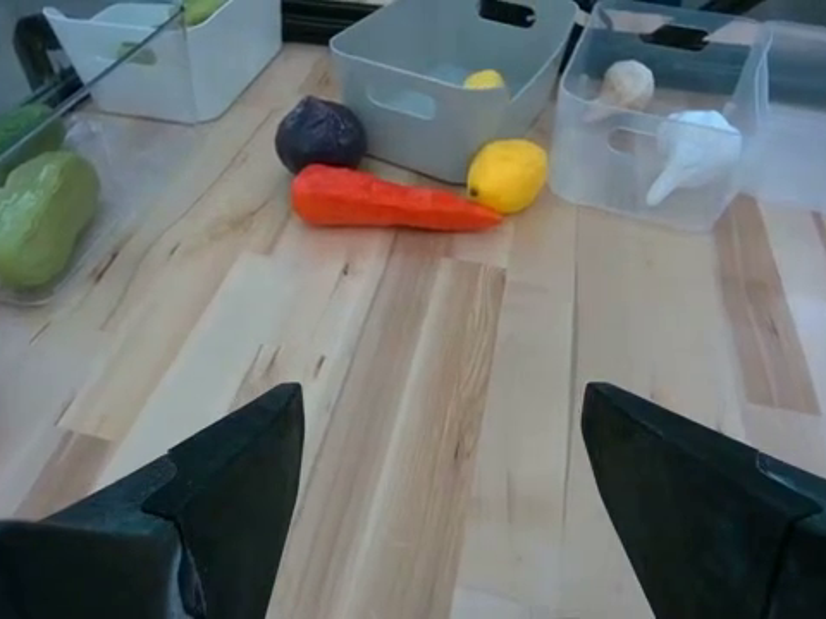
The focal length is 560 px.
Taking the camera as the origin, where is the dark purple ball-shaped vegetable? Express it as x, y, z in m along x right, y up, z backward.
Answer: [-0.050, 0.125, -0.386]
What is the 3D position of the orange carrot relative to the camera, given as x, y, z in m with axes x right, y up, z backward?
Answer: [-0.035, 0.079, -0.370]
